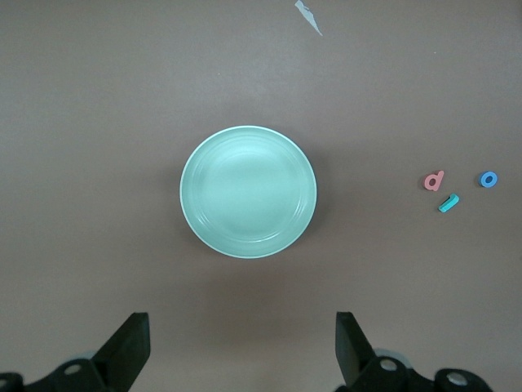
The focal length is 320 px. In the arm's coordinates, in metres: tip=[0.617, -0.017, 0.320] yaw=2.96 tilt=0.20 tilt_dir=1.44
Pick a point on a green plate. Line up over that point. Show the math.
Green plate: at (249, 188)
Going straight down, the gripper lands at: (254, 180)
Offset right in the image ≈ -0.007 m
Offset up in the image ≈ -0.010 m
Image right, in the arm's axes = (cos(yaw), sin(yaw)) = (cos(2.96), sin(2.96)) = (-0.984, 0.181)
Image up, in the arm's axes = (-sin(yaw), cos(yaw)) = (-0.181, -0.984)
Move = offset right × image right + offset up × image up = -0.007 × (-0.984, 0.181) + (-0.010) × (-0.181, -0.984) = (0.009, 0.009) m
New position = tip + move = (0.617, -0.017) + (0.009, 0.009) = (0.626, -0.008) m
Length of the move = √(0.009² + 0.009²) = 0.013 m
Already lined up (within 0.02 m)? 0.013 < 0.02, so yes
